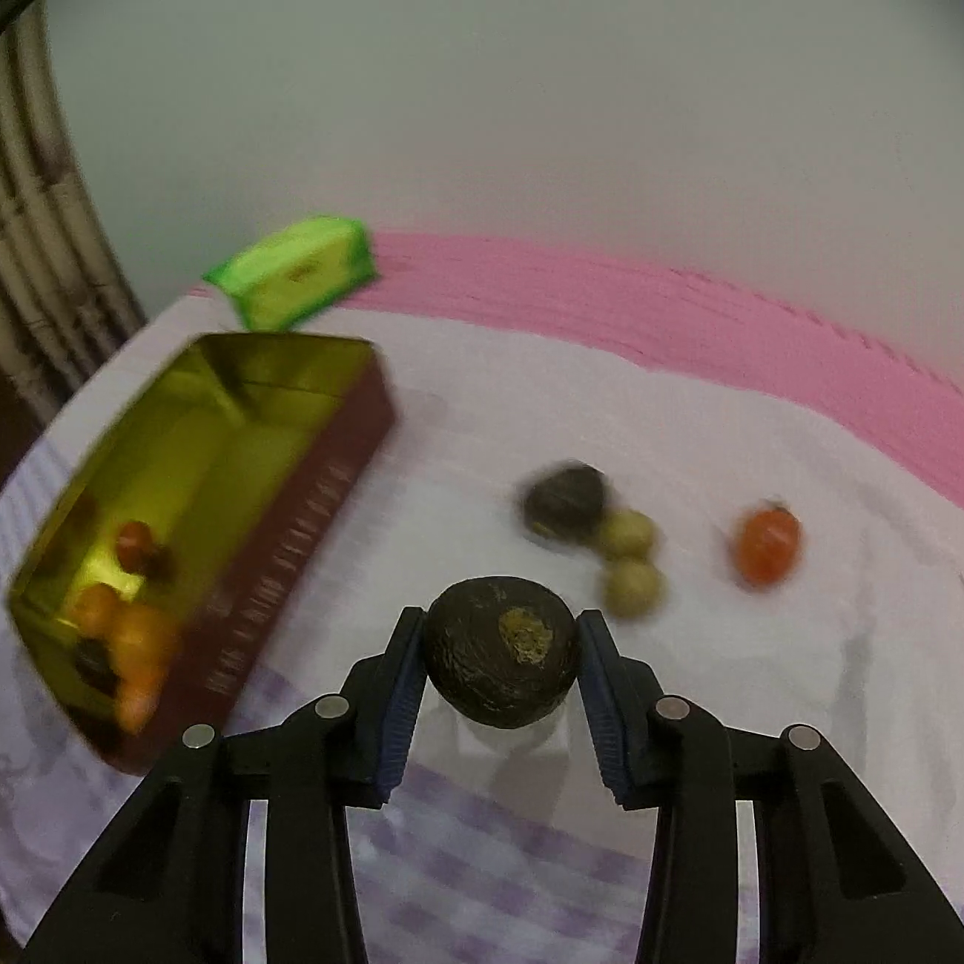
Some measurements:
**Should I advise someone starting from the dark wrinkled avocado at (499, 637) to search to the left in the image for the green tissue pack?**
yes

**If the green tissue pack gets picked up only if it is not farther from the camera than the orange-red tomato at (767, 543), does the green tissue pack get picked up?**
no

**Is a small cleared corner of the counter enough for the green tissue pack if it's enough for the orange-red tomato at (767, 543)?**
no

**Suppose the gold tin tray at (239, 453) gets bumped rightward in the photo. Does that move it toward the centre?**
yes

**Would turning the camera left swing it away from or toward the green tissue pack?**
toward

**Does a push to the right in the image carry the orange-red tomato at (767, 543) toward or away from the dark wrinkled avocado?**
away from

